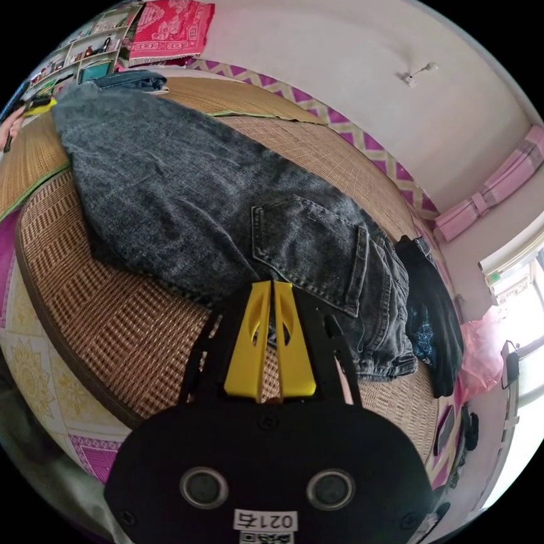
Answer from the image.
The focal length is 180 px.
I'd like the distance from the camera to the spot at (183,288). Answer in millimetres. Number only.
222
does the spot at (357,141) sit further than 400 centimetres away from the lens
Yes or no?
no
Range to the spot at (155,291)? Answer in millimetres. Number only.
212
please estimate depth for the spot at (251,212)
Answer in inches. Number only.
13.1
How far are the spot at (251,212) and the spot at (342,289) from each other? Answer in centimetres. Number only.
22.6
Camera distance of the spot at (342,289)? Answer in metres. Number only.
0.310
